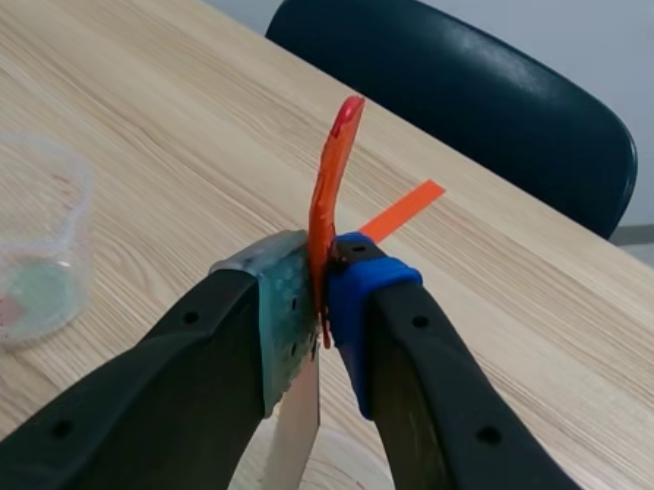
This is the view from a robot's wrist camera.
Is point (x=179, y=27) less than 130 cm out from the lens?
Yes.
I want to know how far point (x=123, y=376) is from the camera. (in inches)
2.9 in.
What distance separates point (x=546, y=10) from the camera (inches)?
39.7 in.
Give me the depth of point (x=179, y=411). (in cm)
8.0 cm.
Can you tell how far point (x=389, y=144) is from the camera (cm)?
53.6 cm.
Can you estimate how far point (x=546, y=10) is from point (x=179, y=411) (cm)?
111.6 cm.
